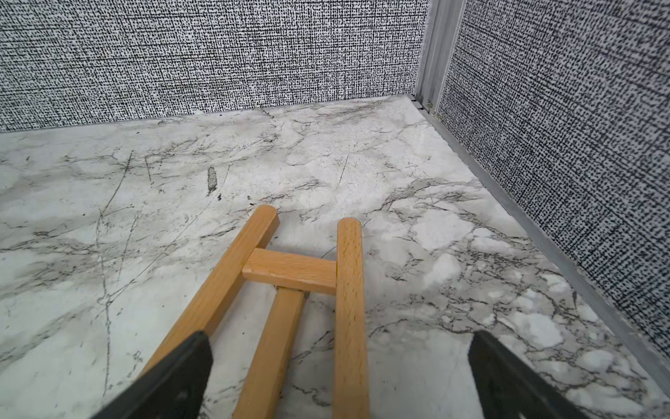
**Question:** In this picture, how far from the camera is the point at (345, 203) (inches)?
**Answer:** around 10.6 in

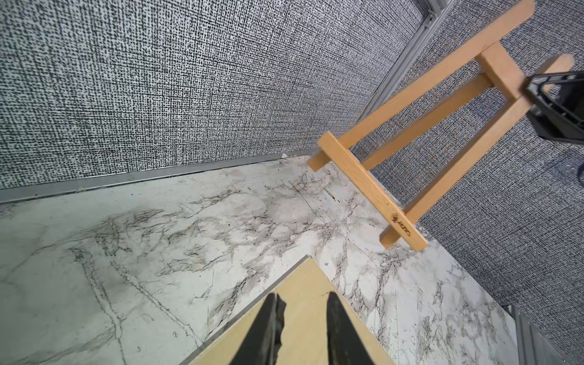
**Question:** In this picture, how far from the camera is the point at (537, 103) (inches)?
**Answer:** around 8.7 in

